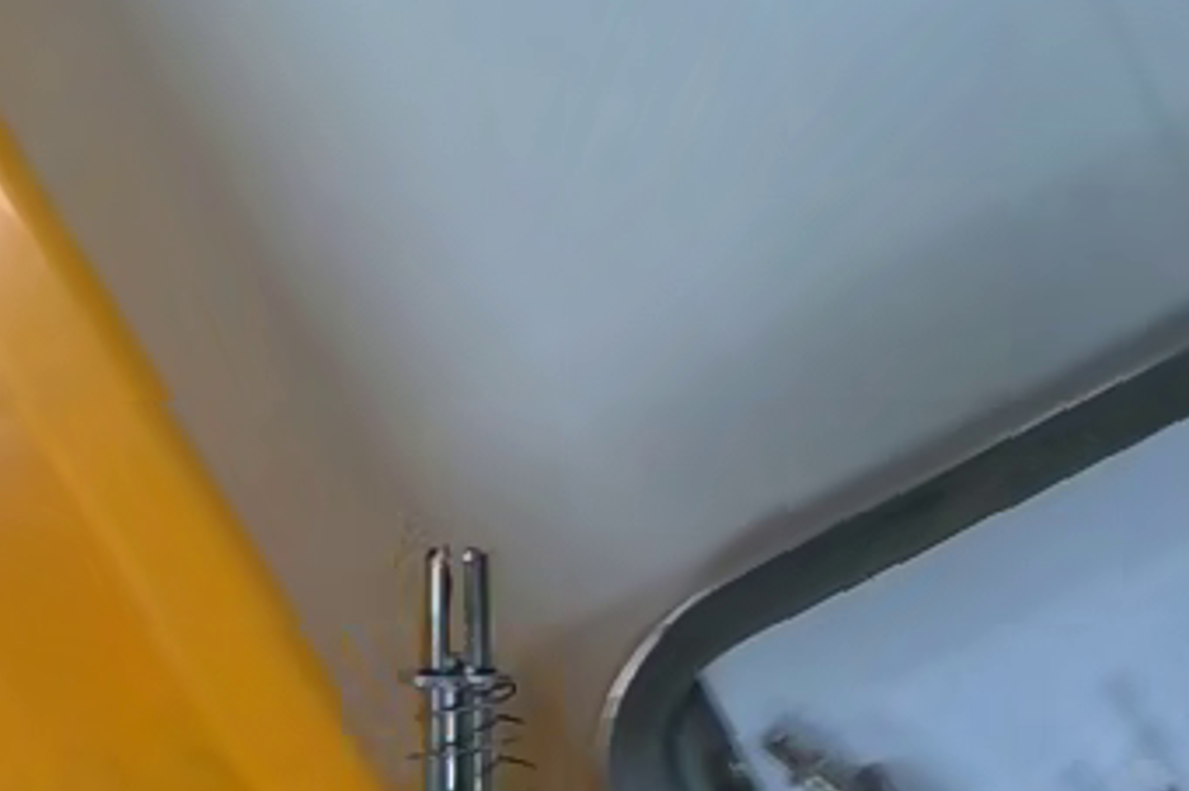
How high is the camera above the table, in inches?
~10.0 inches.
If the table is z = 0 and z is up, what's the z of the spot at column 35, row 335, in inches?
~2.7 inches.
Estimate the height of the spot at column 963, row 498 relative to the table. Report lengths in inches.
~1.2 inches.
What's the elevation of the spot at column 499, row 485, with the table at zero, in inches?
~0.0 inches.
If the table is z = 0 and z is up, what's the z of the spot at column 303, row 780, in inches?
~2.6 inches.
